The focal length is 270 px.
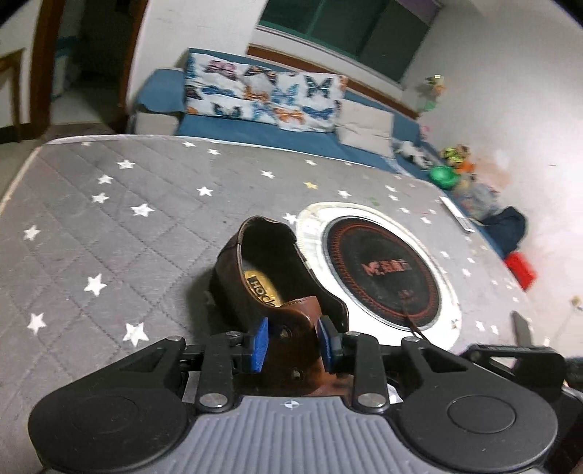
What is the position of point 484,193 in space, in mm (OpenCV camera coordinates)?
(1588, -524, 1795)

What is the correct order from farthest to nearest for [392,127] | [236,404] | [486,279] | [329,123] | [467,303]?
[392,127], [329,123], [486,279], [467,303], [236,404]

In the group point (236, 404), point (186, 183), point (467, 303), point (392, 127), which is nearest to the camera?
point (236, 404)

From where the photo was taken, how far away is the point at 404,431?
48 mm

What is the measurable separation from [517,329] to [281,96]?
1.817 metres

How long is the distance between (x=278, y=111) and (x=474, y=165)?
6.110 ft

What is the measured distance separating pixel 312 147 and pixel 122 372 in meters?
1.694

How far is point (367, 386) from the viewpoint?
0.215 feet

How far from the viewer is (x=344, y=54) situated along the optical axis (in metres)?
2.255

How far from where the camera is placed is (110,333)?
7.57 inches

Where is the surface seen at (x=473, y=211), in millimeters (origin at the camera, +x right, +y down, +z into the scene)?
(1510, -380, 1888)

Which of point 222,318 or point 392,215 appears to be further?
point 392,215

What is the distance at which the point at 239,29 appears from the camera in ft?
4.375

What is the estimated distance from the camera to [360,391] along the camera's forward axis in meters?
0.064

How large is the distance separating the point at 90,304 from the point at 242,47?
6.456 ft

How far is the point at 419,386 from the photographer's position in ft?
0.213

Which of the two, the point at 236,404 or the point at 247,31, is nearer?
the point at 236,404

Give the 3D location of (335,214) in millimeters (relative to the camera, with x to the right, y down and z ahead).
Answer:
(74, -75, 466)

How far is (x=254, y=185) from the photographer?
0.428 m

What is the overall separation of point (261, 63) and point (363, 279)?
176.5 centimetres

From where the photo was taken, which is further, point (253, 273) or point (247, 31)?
point (247, 31)

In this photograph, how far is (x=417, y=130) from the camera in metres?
2.346

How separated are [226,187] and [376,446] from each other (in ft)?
1.309
